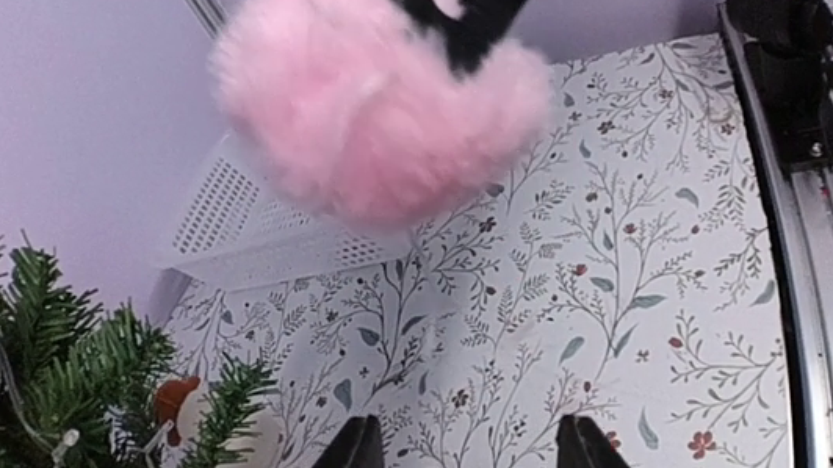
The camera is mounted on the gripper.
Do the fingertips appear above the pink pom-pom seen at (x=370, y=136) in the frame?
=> No.
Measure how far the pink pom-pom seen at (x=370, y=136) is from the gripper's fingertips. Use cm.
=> Around 6.1 cm, I'd say.
